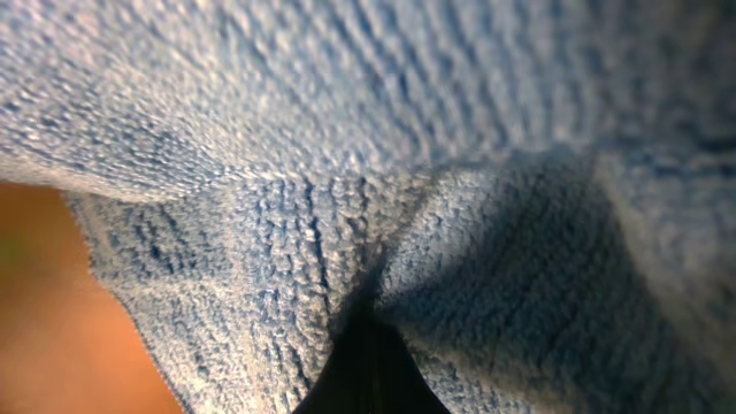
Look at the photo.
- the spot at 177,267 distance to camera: 102 mm.
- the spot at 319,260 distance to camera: 84 mm.
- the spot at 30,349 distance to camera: 156 mm.
